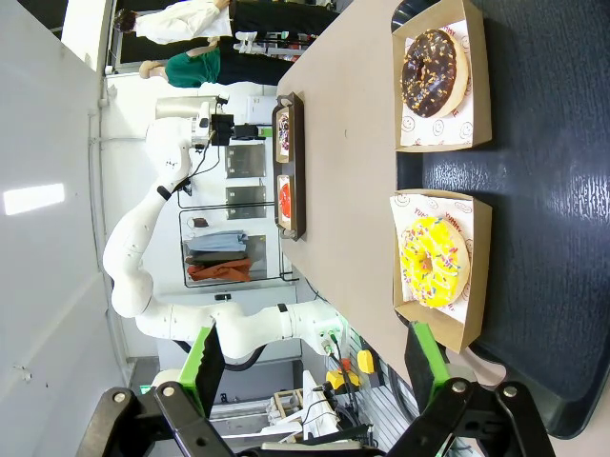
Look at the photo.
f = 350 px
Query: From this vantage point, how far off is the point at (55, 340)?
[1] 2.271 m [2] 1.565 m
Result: 1
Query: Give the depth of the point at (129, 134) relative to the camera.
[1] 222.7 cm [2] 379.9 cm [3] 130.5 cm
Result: 2
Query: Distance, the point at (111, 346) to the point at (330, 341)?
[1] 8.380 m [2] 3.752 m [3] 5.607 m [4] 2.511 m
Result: 2
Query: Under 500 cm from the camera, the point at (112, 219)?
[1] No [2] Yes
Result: 2
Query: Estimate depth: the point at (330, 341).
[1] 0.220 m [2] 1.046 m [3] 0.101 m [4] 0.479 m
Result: 2
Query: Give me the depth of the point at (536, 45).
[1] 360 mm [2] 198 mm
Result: 2
